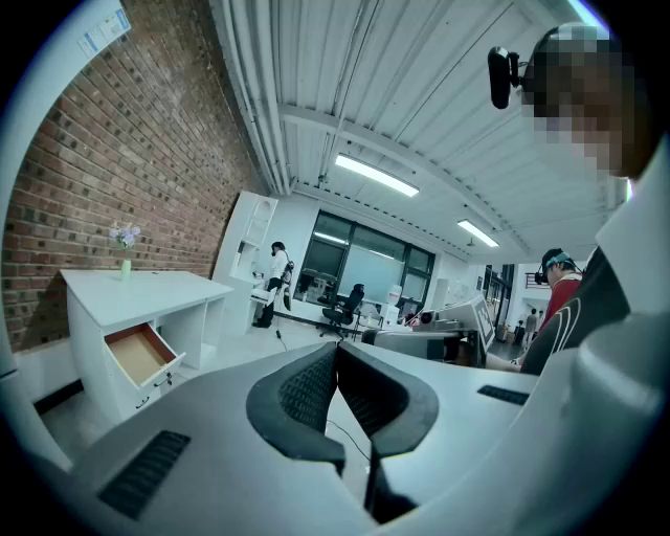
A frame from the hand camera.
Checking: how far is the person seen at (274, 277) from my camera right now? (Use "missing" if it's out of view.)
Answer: Its depth is about 260 cm.
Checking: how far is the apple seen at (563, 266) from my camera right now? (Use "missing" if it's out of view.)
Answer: missing
